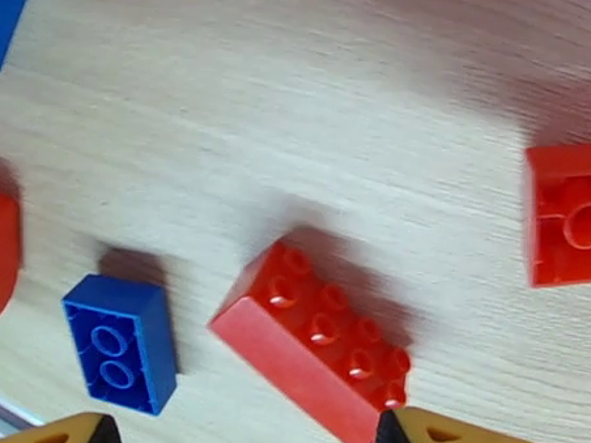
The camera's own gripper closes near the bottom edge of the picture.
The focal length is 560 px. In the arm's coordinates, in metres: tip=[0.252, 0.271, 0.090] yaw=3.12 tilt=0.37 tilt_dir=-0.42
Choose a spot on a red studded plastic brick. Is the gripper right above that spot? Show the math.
Red studded plastic brick: at (311, 358)
Going straight down, the gripper lands at: (340, 242)
Offset right in the image ≈ -0.002 m
Offset up in the image ≈ -0.022 m
Image right, in the arm's axes = (cos(yaw), sin(yaw)) = (cos(3.12), sin(3.12)) = (-1.000, 0.022)
Image up, in the arm's axes = (-sin(yaw), cos(yaw)) = (-0.022, -1.000)
Move = offset right × image right + offset up × image up = -0.002 × (-1.000, 0.022) + (-0.022) × (-0.022, -1.000) = (0.002, 0.022) m
Target = tip + move = (0.252, 0.271) + (0.002, 0.022) = (0.254, 0.293) m
Length of the move = √(0.002² + 0.022²) = 0.022 m
Lined up (within 0.02 m)? 0.022 ≥ 0.02, so no
